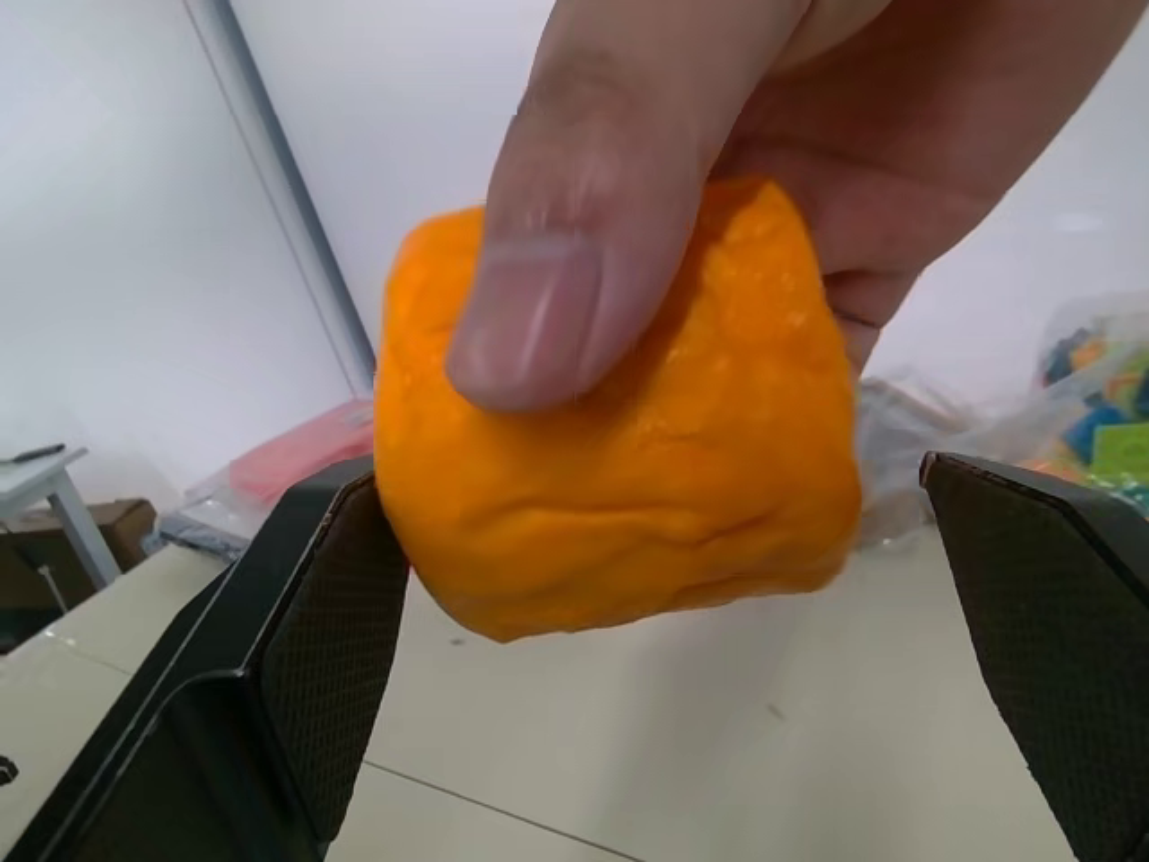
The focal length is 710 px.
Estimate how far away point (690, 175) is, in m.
0.07
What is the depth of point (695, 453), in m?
0.08
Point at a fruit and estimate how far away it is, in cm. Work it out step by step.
Position in the image: (611, 449)
Edge pixels: (374, 437), (853, 384)
Size in the image = sqrt((853 - 374)^2 + (437 - 384)^2) = 482 px
Physical size: about 5.7 cm
Distance = focal length * physical size / size in the image = 710 * 5.7 / 482 = 8.4 cm
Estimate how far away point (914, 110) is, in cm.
10.4
